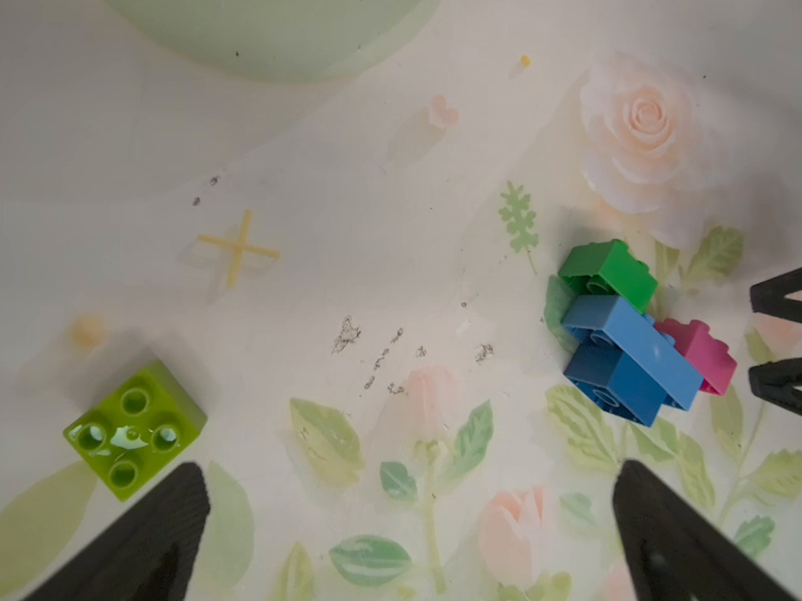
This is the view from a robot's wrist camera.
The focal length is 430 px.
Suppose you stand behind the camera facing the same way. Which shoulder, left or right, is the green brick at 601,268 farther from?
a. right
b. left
b. left
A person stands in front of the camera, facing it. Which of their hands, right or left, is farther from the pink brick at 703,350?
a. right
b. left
a. right
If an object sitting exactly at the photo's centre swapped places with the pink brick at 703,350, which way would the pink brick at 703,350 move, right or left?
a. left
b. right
a. left
